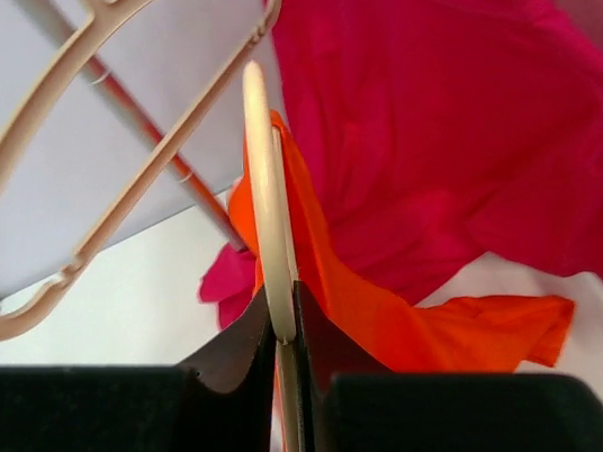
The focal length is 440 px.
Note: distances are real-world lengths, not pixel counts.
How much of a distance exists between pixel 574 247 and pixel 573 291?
0.129 meters

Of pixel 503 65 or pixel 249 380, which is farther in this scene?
pixel 503 65

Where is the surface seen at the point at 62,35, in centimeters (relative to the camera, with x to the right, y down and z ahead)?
(-16.3, -13.0, 29.7)

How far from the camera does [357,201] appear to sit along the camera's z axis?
59.7 centimetres

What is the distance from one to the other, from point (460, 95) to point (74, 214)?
2.142ft

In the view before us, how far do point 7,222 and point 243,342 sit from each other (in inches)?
31.46

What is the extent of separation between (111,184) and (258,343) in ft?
2.287

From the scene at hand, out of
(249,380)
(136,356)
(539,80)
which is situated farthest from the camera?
(136,356)

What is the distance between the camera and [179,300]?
698 millimetres

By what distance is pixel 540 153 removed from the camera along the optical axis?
0.339 meters

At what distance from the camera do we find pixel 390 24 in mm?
378

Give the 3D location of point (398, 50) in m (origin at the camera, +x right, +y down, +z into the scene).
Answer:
(0.086, -0.155, 0.394)

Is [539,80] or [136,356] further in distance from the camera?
[136,356]

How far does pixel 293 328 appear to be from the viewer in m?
0.118

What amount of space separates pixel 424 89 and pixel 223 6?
0.919 ft

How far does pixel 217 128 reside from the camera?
0.674 m

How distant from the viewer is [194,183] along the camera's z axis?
44.4 centimetres

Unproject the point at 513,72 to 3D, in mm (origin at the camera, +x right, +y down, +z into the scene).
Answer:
(146, -106, 307)

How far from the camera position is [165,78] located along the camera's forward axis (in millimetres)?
587

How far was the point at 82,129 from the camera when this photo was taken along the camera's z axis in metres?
0.619

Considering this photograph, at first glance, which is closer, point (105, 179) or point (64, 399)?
point (64, 399)

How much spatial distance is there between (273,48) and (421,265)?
1.122 ft

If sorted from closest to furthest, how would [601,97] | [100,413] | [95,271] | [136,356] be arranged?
[100,413]
[601,97]
[136,356]
[95,271]
